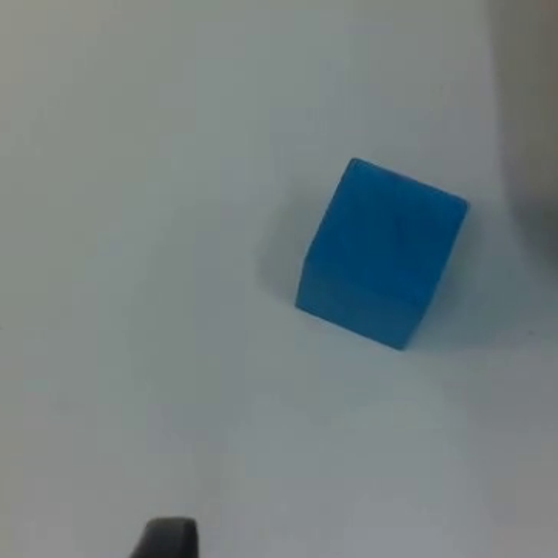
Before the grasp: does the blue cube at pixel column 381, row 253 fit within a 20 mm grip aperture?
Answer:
Nope.
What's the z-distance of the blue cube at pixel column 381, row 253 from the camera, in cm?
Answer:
35.4 cm.
